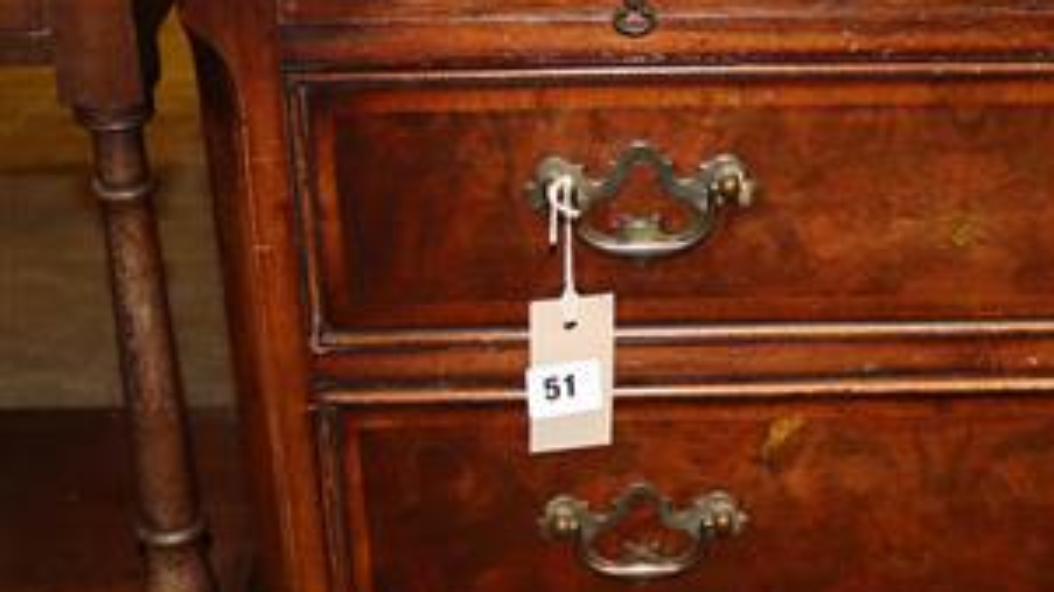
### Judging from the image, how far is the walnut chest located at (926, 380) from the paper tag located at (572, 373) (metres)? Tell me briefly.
Somewhere around 0.15 metres.

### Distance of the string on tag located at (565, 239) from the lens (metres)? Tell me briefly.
Close to 1.33 metres.

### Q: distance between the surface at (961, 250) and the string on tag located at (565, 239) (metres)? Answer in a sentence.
They're about 0.16 metres apart.

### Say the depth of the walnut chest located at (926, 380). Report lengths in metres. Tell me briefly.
Close to 1.38 metres.

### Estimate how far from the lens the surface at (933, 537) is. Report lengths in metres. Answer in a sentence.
Its depth is about 1.43 metres.

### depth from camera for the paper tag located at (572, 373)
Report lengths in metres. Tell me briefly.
Estimated at 1.36 metres.

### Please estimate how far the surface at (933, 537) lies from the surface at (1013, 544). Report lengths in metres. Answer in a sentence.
They're about 0.04 metres apart.

